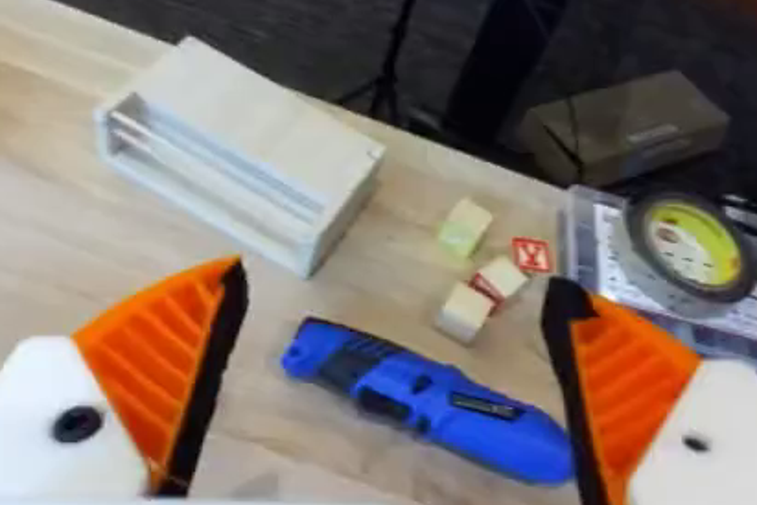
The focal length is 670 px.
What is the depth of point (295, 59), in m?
1.94
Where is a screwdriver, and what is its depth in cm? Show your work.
Position in the image: (428, 400)
Edge pixels: (418, 436), (450, 366)
Apparent size = sqrt((450 - 418)**2 + (436 - 366)**2) = 77 px
True size ~ 4.9 cm
Distance from the camera = focal length * true size / apparent size = 670 * 4.9 / 77 = 42.6 cm
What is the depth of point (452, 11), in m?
2.26
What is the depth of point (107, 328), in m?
0.16
